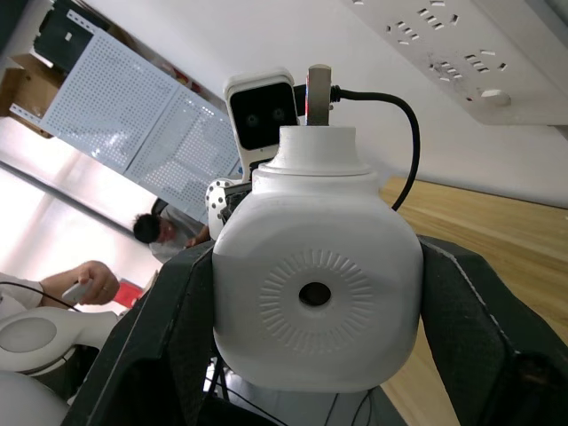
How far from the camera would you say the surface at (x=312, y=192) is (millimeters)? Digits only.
92
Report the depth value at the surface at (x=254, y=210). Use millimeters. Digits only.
89
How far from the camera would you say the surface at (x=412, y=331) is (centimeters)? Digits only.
9
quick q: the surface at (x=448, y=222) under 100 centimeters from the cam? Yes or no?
yes
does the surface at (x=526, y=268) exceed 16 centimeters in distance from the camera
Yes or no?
yes
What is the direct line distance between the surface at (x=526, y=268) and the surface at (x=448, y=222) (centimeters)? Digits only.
14
